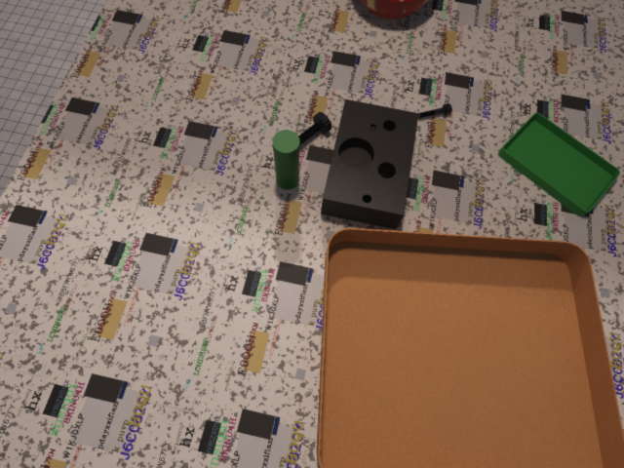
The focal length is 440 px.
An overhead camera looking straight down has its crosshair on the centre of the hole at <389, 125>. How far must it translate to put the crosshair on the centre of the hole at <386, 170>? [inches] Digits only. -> 2.6
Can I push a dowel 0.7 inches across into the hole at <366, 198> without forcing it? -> nope
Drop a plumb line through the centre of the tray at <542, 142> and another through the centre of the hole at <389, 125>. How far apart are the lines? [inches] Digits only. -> 9.3
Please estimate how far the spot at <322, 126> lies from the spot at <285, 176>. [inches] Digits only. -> 4.0
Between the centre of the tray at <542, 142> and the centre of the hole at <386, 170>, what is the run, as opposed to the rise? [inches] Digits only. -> 9.7
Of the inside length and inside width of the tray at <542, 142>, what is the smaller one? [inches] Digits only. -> 3.3
